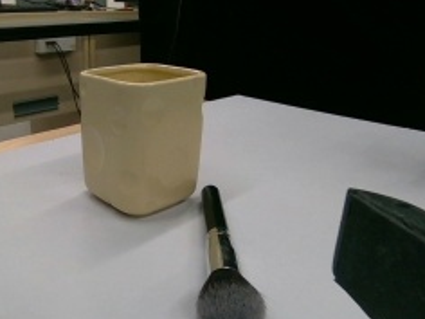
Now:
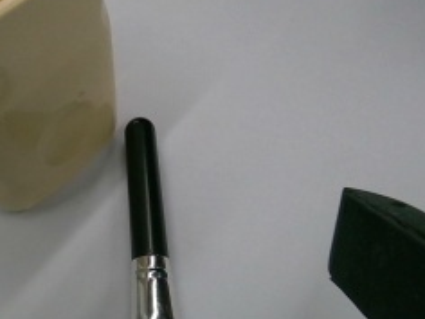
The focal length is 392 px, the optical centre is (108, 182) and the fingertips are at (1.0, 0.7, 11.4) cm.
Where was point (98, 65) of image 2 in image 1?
[194, 133]
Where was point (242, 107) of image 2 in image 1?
[276, 195]
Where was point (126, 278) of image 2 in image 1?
[201, 255]
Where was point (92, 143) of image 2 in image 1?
[182, 187]
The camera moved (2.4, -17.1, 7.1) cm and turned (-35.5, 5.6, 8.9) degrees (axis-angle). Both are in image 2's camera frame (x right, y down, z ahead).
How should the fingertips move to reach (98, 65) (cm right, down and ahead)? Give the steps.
Same point in image 1: (194, 133)
Lens distortion: small
Corrected for the turn = (194, 133) rotated by (35.5, -5.6, -8.9) degrees = (142, -190)
Disparity in y = -190 - 65 = -255 px
Pixels from centre = -190 - 182 = -372 px
Depth = (focal length × move down - pixels from centre × move ahead) / disparity = (392 × (-17.1) - (-372) × 7.1) / (-255) = (-6703.2 - (-2641.2)) / (-255) = -4062 / (-255) = 15.9 cm
Right of the camera = (x - centre x) × depth / focal length = (98 - 108) × 15.9 / 392 = -0.4 cm
Down from the camera = (y - centre y) × depth / focal length = (65 - 182) × 15.9 / 392 = -4.7 cm
Offset = (right, down, depth) - fingertips = (-0.4, -4.7, 15.9) - (1.0, 0.7, 11.4) = (-1.4, -5.4, 4.5) cm
Would closing now pinch that exact spot? no
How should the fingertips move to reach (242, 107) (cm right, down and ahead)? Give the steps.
Same point in image 1: (276, 195)
Lens distortion: small
Corrected for the turn = (276, 195) rotated by (35.5, -5.6, -8.9) degrees = (241, -103)
Disparity in y = -103 - 107 = -210 px
Pixels from centre = -103 - 182 = -285 px
Depth = (focal length × move down - pixels from centre × move ahead) / disparity = (392 × (-17.1) - (-285) × 7.1) / (-210) = (-6703.2 - (-2023.5)) / (-210) = -4679.7 / (-210) = 22.3 cm
Right of the camera = (x - centre x) × depth / focal length = (242 - 108) × 22.3 / 392 = 7.6 cm
Down from the camera = (y - centre y) × depth / focal length = (107 - 182) × 22.3 / 392 = -4.3 cm
Offset = (right, down, depth) - fingertips = (7.6, -4.3, 22.3) - (1.0, 0.7, 11.4) = (6.6, -5.0, 10.9) cm
Would closing now pinch that exact spot? no
